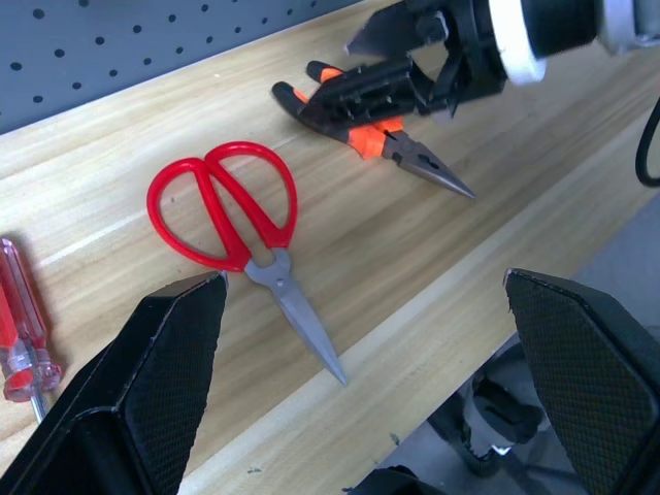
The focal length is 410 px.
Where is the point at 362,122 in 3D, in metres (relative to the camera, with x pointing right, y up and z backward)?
(0.020, 0.075, -0.240)

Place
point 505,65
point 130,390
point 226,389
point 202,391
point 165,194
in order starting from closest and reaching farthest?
point 130,390 < point 202,391 < point 505,65 < point 226,389 < point 165,194

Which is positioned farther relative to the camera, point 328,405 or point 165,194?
point 165,194

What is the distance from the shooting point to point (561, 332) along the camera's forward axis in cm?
8.0

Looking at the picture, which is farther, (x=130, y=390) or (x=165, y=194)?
(x=165, y=194)

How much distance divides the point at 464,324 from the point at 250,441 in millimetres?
140

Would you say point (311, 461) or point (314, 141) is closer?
point (311, 461)

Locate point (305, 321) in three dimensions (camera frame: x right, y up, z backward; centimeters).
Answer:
(-1.3, -4.0, -22.8)

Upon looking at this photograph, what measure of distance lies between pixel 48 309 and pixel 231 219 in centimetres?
11.0

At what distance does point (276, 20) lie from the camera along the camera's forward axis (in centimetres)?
33.0

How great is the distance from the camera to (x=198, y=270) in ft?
0.77

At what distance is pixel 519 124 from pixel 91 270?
334 millimetres

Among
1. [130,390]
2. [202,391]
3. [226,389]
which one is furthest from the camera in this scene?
[226,389]

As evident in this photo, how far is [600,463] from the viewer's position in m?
0.07

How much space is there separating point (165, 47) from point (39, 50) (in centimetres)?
7.7

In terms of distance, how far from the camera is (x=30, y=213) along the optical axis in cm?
23.7

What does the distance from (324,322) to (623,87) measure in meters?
0.38

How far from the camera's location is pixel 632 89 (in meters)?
0.38

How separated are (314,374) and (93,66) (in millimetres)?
240

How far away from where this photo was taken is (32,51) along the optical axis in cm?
23.2

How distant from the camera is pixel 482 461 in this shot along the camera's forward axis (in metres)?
0.80

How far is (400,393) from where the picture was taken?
0.732 feet

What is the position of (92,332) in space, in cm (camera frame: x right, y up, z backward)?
(-12.6, -4.5, -21.4)
